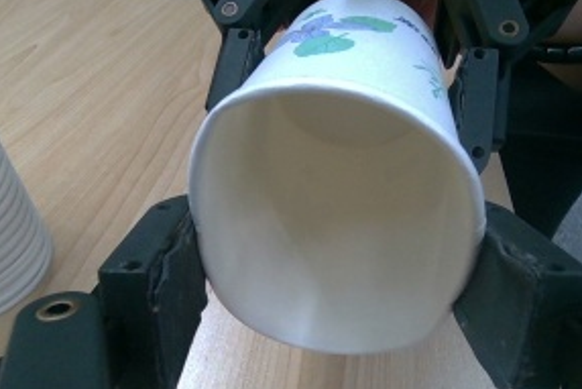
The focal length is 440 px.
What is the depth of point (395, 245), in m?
0.107
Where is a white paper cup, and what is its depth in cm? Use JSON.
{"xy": [336, 192], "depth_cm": 11.9}
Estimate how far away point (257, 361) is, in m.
0.185
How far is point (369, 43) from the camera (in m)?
0.089
